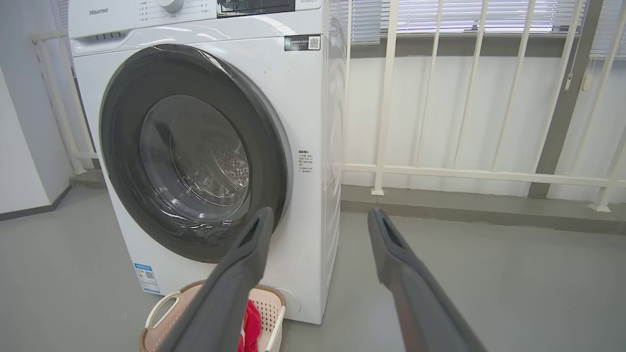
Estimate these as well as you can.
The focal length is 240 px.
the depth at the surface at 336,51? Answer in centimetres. 55.4
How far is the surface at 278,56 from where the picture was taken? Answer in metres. 0.444
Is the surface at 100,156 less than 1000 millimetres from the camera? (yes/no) Yes.
